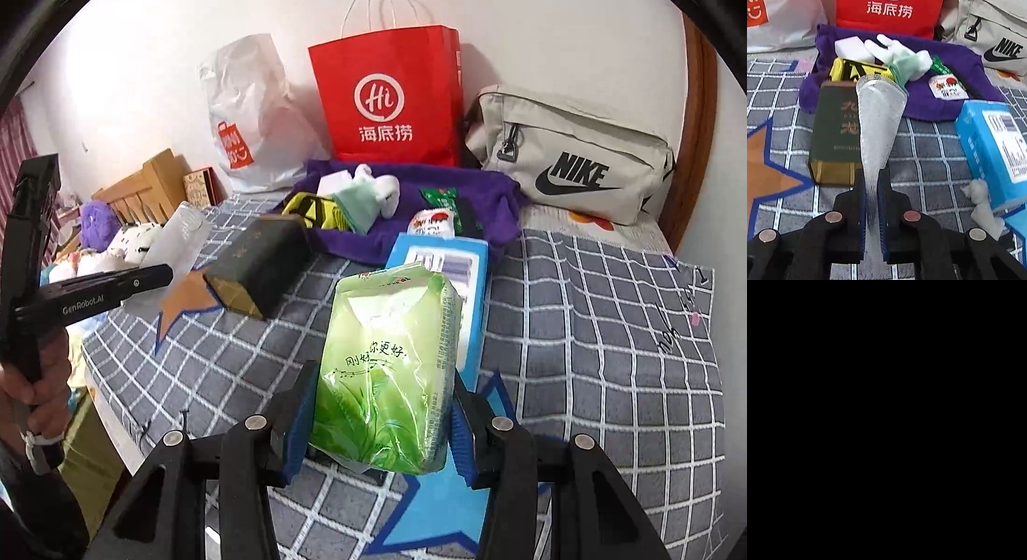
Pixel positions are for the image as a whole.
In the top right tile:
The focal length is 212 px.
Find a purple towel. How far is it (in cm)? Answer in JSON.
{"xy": [929, 106], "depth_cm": 30.0}
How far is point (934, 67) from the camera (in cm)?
41.3
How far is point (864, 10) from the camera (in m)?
0.404
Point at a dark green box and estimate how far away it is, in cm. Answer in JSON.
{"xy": [836, 137], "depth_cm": 21.1}
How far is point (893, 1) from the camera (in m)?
0.386
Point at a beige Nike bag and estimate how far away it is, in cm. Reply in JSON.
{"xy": [998, 34], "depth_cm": 41.1}
